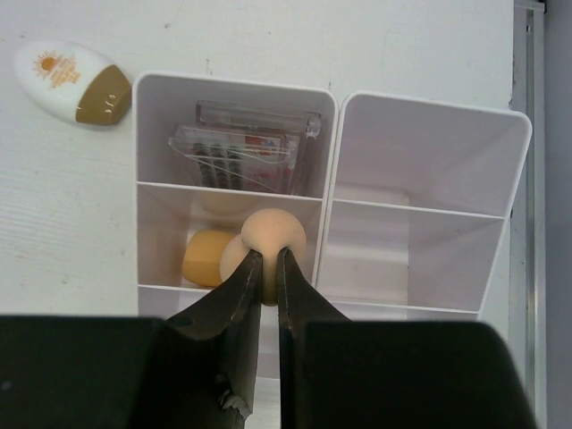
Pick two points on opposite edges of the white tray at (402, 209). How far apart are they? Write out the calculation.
Physical size: about 19.0 cm
Opposite edges: (137, 194), (512, 199)
Size in the image = sqrt((512 - 137)^2 + (199 - 194)^2) = 375 px
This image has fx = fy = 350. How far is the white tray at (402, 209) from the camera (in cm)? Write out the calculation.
Distance = focal length * physical size / size in the image = 350 * 19.0 / 375 = 17.7 cm
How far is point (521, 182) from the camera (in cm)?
33.0
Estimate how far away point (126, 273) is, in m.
0.27
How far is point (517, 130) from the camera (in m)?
0.17
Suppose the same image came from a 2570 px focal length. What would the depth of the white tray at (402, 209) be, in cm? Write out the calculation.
Distance = focal length * physical size / size in the image = 2570 * 19.0 / 375 = 130.2 cm
